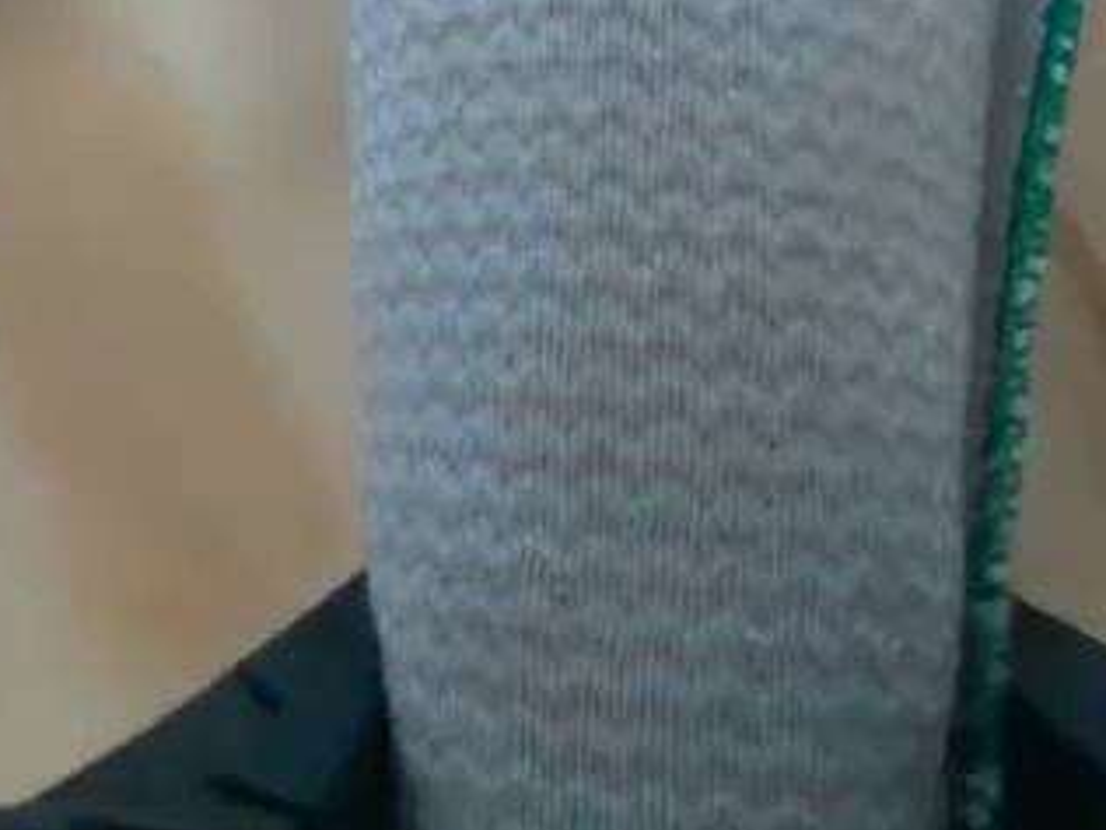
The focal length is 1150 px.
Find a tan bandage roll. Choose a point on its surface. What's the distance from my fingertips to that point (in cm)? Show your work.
Where the fingertips would meet: at (680, 583), depth ≈ 10.9 cm
Tan bandage roll: at (680, 397), depth ≈ 6.8 cm
Ahead = object depth − fingertip depth = 6.8 − 10.9 = -4.1 cm
Right of the fingertips ≈ -0.4 cm
Down from the fingertips ≈ -1.8 cm
Total distance = √(ahead² + right² + down²) = √((-4.1)² + (-0.4)² + (-1.8)²) = 4.5 cm
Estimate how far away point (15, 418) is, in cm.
16.8
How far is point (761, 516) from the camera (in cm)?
6.8
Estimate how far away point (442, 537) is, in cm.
7.2
